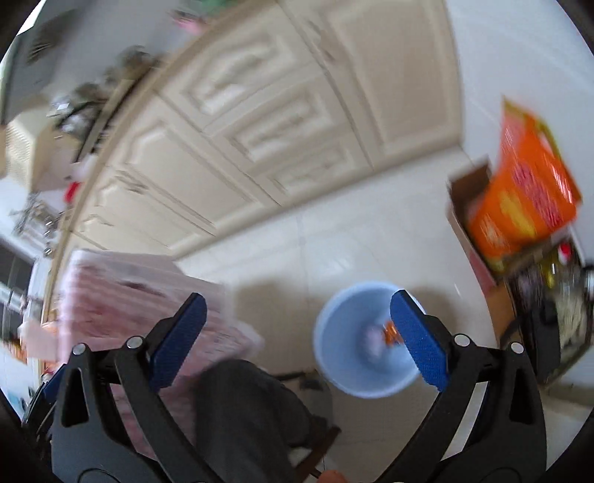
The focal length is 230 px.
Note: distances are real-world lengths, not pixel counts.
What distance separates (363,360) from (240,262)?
0.72 metres

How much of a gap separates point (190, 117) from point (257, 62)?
0.848ft

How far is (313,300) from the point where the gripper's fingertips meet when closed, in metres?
0.71

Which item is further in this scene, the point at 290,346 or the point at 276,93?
the point at 290,346

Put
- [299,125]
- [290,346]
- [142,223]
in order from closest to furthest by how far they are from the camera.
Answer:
1. [299,125]
2. [290,346]
3. [142,223]

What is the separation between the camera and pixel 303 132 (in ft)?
2.19

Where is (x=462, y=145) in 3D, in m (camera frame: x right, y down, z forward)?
(0.666, -0.340, 0.712)

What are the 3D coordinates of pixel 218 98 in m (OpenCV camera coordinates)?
(-0.221, -0.362, 0.533)

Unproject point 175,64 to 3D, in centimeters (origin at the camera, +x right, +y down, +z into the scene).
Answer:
(-32.1, -42.7, 41.4)

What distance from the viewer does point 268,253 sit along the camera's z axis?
3.284 ft

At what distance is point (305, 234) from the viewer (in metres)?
0.95

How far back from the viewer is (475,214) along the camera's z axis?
0.50 m

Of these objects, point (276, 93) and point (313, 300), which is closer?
point (276, 93)

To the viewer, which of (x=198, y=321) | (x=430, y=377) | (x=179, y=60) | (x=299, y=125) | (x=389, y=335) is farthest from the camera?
(x=299, y=125)

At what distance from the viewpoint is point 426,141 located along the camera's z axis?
0.70 meters

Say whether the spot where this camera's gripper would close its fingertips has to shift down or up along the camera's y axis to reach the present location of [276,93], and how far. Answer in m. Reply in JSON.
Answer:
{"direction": "up", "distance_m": 0.406}

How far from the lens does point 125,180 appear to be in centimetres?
71.2

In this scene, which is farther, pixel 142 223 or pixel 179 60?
pixel 142 223

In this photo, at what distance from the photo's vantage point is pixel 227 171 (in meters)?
0.77

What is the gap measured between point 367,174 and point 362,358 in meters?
0.65

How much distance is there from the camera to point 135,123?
527 mm

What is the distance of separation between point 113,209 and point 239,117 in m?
0.80

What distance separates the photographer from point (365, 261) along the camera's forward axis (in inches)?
30.57

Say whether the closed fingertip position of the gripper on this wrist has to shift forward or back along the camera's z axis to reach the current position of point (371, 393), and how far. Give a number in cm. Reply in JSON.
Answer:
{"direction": "forward", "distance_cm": 21.9}

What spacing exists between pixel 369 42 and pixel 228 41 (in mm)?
351

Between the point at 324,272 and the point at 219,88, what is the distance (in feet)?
2.29

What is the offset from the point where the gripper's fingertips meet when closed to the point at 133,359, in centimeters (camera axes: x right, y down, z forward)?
(-5.9, 0.9, -7.4)
